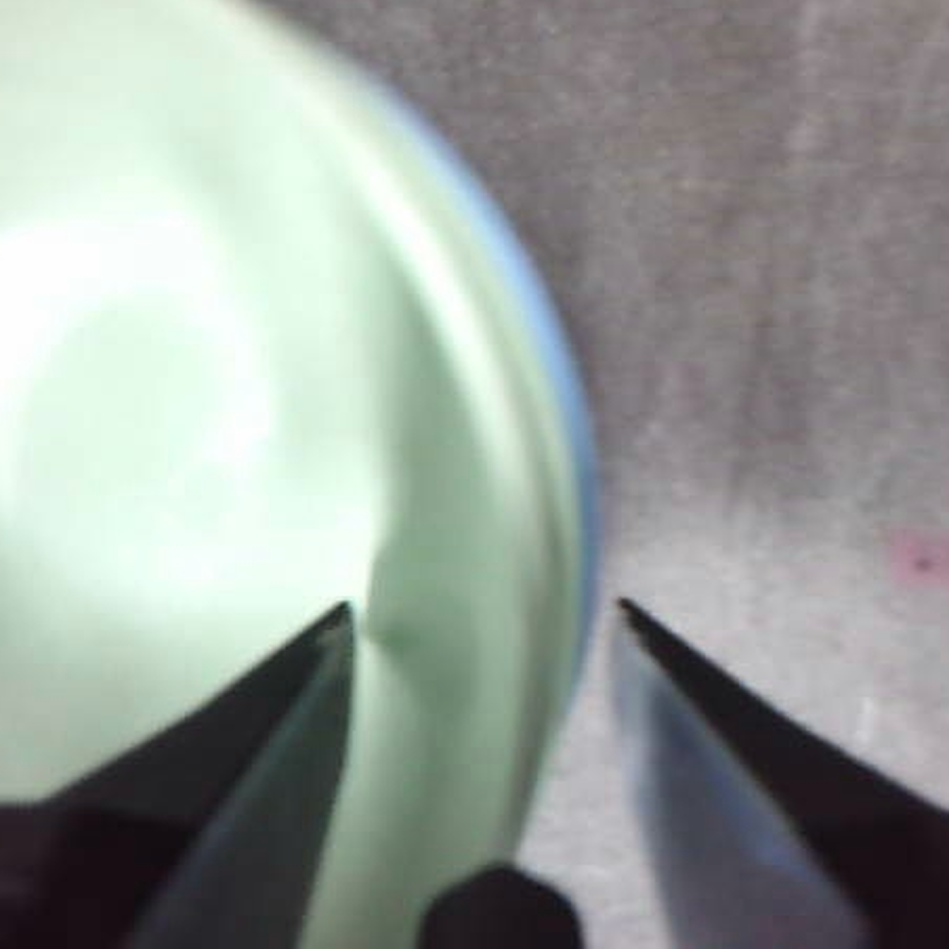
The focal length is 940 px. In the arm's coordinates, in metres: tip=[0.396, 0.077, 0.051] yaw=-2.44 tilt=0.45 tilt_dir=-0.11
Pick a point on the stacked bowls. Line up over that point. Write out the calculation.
Stacked bowls: at (179, 402)
Where the gripper would land: (509, 607)
Error right in the image ≈ -0.065 m
Error up in the image ≈ 0.030 m
Image right, in the arm's axes = (cos(yaw), sin(yaw)) = (cos(-2.44), sin(-2.44)) = (-0.764, -0.645)
Image up, in the arm's axes = (-sin(yaw), cos(yaw)) = (0.645, -0.764)
Move = error right * image right + error up * image up = -0.065 * (-0.764, -0.645) + 0.030 * (0.645, -0.764) = (0.069, 0.019) m
Target = tip + move = (0.396, 0.077) + (0.069, 0.019) = (0.465, 0.096) m
Length of the move = sqrt(0.069^2 + 0.019^2) = 0.072 m
Lined up already (within 0.02 m)? 0.072 >= 0.02, so no
